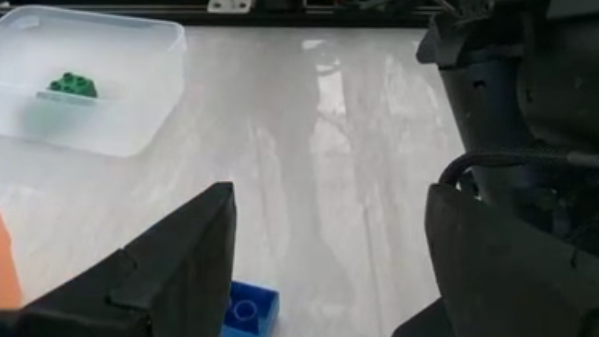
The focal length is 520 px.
<question>Name the horizontal side of the blue block @ (251, 316), as seen in the picture, where the gripper is.</question>
<answer>Right</answer>
<question>Does 3 inches of forward motion undershoot the blue block @ (251, 316), in terms of where the gripper's fingertips end up?</question>
<answer>Yes</answer>
